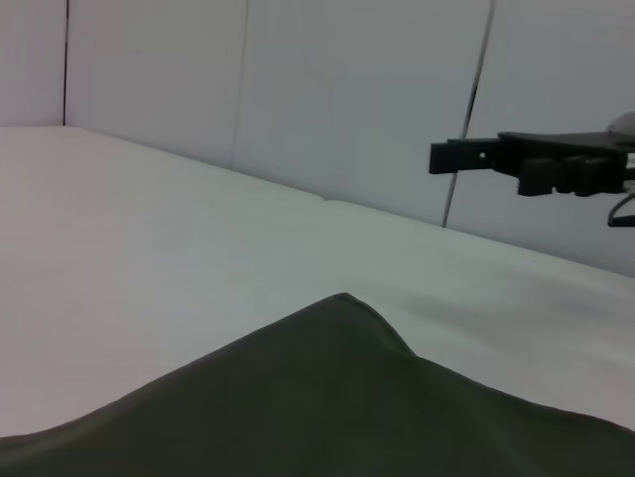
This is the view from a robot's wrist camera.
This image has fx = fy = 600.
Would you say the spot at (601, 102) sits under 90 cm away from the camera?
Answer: Yep
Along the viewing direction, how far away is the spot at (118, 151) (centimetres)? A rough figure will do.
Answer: 100 cm
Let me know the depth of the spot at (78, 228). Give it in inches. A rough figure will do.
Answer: 24 in
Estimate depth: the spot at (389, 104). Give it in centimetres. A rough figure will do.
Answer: 86 cm
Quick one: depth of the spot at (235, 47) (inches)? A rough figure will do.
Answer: 38 in
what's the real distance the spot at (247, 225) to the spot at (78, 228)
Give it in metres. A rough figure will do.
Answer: 0.19 m
